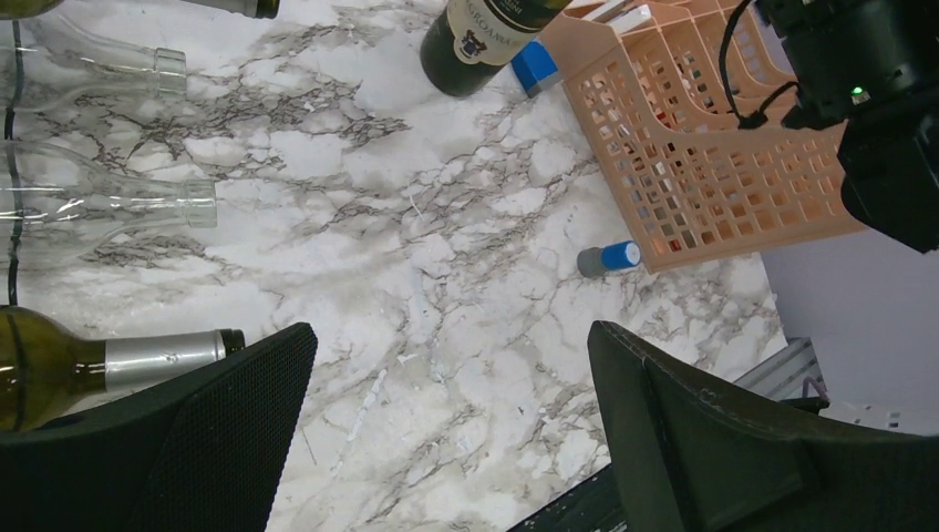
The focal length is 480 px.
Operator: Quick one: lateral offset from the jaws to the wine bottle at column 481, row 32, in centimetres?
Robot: Probably 1.6 centimetres to the right.
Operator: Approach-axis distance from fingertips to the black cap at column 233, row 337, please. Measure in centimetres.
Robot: The black cap at column 233, row 337: 7.3 centimetres.
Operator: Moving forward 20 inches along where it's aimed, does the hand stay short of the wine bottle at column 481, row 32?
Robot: nope
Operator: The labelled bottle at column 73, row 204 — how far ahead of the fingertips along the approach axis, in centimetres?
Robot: The labelled bottle at column 73, row 204 is 14.7 centimetres ahead.
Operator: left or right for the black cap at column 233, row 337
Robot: That's left.
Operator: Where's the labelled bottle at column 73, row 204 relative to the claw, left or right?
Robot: Easy: left.
